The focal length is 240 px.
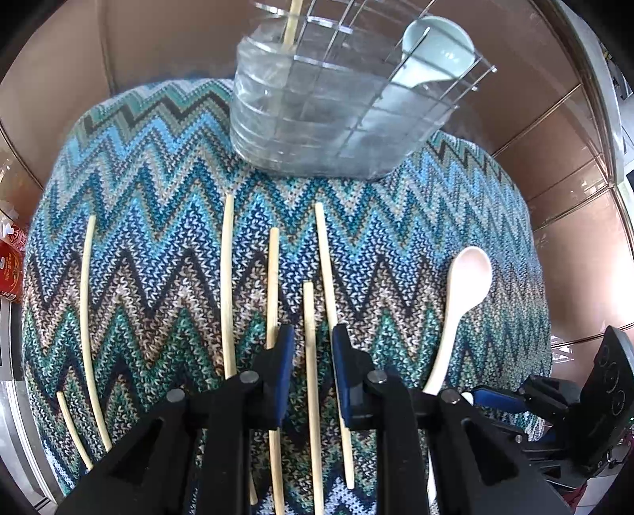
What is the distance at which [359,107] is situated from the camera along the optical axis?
107 mm

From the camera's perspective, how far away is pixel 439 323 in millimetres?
165

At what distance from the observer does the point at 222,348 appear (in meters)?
0.117

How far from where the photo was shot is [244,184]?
150mm

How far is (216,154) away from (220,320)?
113 mm

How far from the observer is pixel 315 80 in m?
0.087

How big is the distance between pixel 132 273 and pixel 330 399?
0.444ft

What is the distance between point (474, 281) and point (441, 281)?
3.0cm

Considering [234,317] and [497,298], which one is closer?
[234,317]

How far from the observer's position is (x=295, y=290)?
0.139 meters

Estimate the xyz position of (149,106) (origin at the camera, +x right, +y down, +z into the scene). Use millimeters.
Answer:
(-146, -141, 142)

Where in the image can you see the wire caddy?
(329, 119)

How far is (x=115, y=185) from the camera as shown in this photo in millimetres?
118

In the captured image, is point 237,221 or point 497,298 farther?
point 497,298

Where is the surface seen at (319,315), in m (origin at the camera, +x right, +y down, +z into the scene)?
(0.003, 0.028, 0.140)

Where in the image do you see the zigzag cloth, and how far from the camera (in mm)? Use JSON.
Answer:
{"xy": [159, 222], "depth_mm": 124}

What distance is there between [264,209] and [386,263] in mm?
90

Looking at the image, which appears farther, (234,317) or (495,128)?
(495,128)

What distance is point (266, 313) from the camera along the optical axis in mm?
129
